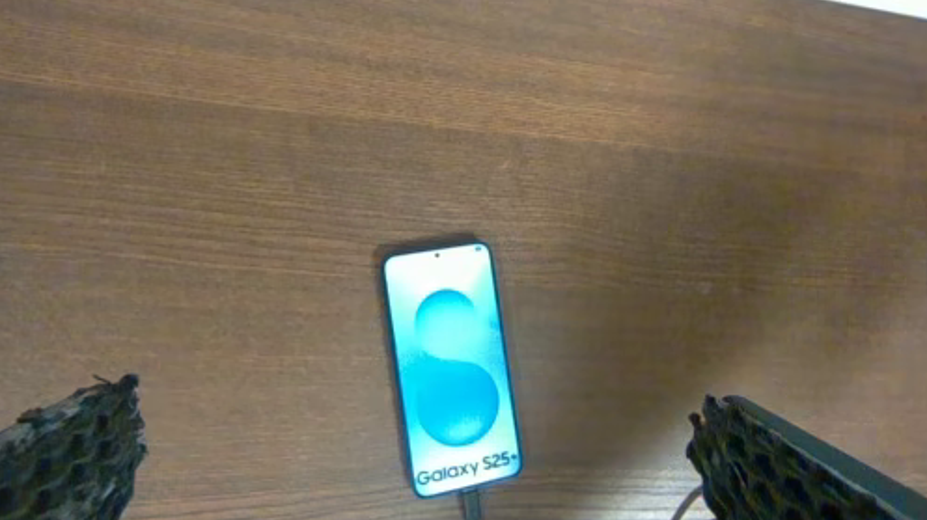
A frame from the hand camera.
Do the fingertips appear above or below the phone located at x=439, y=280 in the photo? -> below
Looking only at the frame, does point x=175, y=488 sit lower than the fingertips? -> yes
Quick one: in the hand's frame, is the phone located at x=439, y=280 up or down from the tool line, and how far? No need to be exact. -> down 0.14 meters
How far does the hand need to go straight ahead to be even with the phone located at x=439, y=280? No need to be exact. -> about 0.27 meters
